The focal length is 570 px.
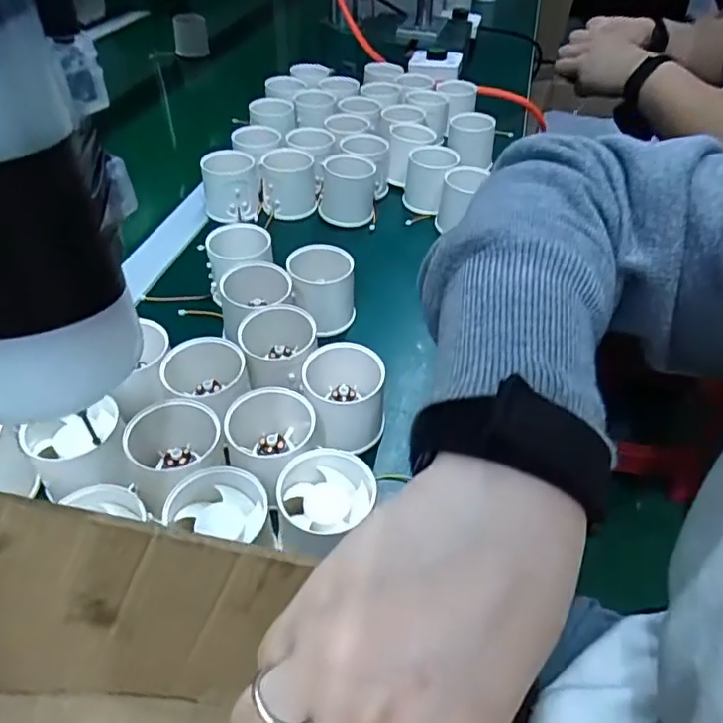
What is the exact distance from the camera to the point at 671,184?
0.242 meters

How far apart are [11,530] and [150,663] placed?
0.072m

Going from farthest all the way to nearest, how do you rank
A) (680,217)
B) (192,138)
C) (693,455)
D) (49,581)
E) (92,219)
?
(192,138)
(693,455)
(680,217)
(49,581)
(92,219)

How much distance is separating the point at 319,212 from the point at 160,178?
45.58 inches

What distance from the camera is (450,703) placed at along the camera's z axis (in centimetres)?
14.1

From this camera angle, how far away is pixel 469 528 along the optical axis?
15.8 cm

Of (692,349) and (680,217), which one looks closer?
(680,217)

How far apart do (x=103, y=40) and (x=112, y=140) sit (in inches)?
11.60

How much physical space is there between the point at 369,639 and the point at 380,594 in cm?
1.1

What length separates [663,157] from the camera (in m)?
0.250

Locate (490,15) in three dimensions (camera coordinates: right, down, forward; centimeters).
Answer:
(30.0, -80.4, 133.2)

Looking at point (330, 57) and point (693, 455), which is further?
point (693, 455)

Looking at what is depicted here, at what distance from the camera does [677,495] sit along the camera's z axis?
1137 millimetres

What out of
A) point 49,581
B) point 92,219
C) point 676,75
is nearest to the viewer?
point 92,219

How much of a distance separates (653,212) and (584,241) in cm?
4.0

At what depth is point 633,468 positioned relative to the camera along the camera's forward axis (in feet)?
3.741

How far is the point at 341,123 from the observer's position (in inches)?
24.71

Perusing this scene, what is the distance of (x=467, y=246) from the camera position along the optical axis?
9.37 inches

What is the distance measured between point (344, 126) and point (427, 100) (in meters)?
0.128

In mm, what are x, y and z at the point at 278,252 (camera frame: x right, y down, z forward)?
(-87, -116, 606)

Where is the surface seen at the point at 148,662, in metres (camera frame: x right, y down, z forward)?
(-0.073, 0.103, 0.197)

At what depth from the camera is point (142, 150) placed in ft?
4.891

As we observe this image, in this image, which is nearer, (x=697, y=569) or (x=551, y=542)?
(x=551, y=542)
